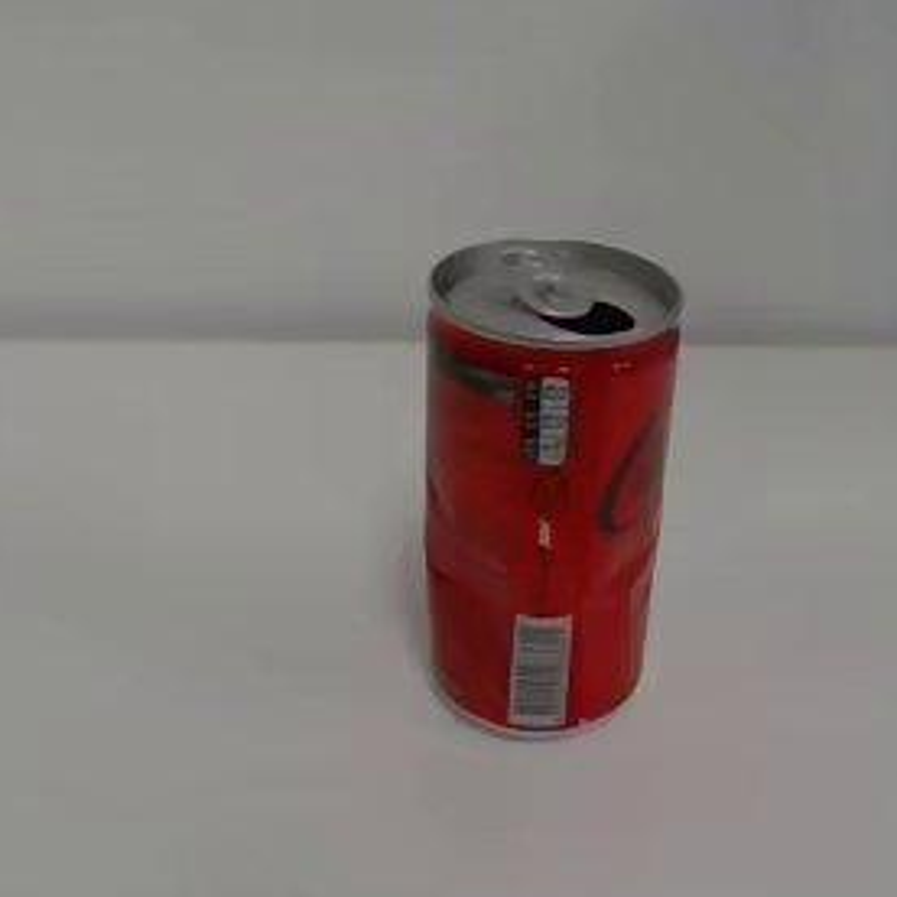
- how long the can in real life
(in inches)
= 4.3
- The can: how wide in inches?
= 2.0
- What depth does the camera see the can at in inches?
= 9.7
